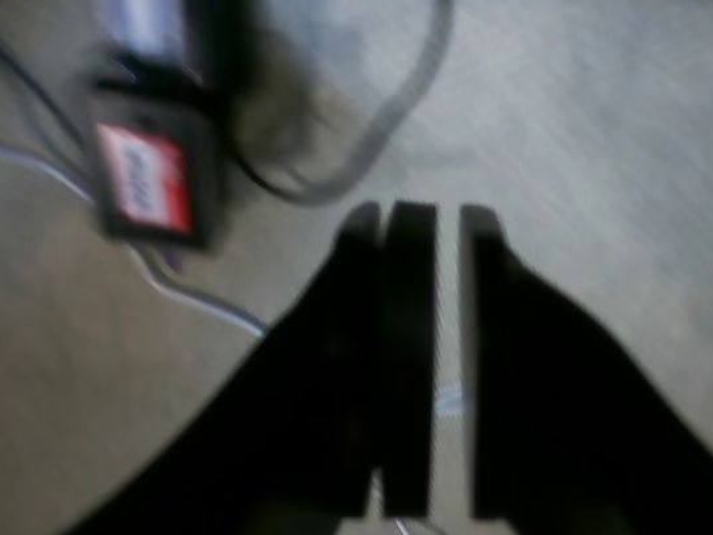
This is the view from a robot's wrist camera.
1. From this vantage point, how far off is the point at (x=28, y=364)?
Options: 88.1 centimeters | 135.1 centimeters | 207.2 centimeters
88.1 centimeters
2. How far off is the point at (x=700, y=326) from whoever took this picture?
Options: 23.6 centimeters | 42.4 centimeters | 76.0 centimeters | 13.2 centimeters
76.0 centimeters
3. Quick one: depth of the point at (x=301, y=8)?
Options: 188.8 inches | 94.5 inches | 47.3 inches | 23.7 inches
23.7 inches
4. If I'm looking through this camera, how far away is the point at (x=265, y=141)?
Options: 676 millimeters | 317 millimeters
676 millimeters
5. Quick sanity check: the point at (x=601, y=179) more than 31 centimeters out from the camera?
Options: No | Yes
Yes
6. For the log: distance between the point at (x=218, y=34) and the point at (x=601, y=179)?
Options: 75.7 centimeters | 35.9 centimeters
35.9 centimeters
